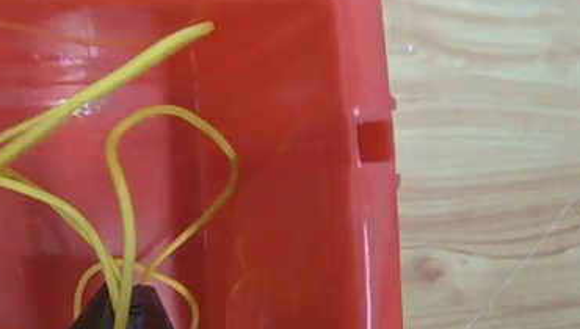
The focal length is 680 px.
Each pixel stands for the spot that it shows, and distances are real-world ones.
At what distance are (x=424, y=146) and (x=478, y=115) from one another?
0.023 meters

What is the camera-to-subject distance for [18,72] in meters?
0.151

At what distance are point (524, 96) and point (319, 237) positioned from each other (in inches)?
5.26

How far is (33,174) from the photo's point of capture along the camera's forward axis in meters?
0.167

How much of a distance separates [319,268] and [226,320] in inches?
2.18

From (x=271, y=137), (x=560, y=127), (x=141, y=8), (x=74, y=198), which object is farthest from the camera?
(x=560, y=127)

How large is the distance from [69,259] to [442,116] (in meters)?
0.124

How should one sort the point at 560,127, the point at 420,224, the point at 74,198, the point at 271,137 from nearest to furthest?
the point at 271,137
the point at 74,198
the point at 420,224
the point at 560,127

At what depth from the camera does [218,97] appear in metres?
0.173

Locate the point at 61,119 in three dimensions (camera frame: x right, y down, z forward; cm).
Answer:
(-5.9, -1.2, 16.7)

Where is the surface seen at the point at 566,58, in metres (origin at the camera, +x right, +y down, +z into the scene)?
(0.089, -0.034, 0.247)

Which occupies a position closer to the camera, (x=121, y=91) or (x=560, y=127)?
(x=121, y=91)

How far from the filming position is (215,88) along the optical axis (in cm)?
17.3

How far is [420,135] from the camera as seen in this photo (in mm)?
221

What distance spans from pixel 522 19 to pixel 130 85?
133 mm

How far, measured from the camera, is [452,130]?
0.226 metres

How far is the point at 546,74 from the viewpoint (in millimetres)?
243

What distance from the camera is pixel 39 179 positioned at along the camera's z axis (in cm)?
16.7

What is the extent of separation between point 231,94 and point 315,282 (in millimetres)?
55

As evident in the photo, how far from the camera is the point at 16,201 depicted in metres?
0.164

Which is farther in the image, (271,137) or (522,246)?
(522,246)

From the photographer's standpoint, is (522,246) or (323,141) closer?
(323,141)

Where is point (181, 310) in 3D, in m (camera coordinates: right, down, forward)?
(-0.030, 0.040, 0.181)
